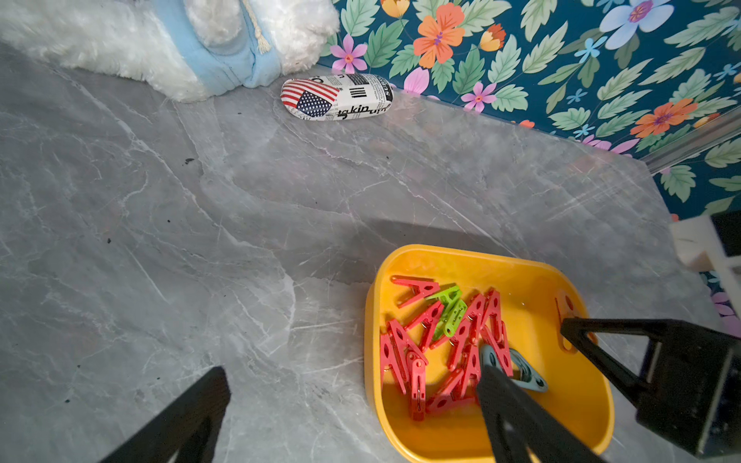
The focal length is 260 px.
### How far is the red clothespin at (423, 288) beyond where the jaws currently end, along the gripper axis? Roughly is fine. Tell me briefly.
Approximately 17 cm.

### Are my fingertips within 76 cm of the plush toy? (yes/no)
Yes

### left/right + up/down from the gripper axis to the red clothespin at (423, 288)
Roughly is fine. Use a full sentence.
Move the gripper 7 cm to the right and 10 cm down.

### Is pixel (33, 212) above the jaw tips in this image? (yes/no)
Yes.

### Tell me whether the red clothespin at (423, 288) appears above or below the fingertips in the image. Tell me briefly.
The red clothespin at (423, 288) appears above the fingertips in the image.

